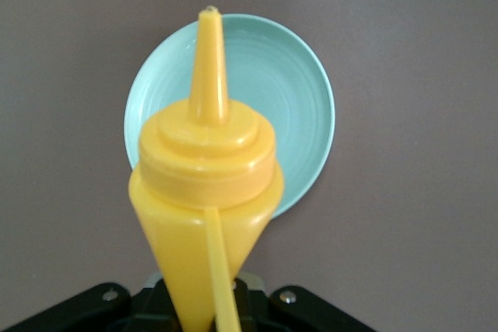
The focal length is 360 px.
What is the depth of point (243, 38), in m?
0.342
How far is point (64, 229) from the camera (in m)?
0.375
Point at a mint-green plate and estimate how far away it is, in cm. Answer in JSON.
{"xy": [277, 74], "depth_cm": 33.6}
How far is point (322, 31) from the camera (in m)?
0.340
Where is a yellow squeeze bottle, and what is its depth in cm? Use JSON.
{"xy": [206, 182], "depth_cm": 8.5}
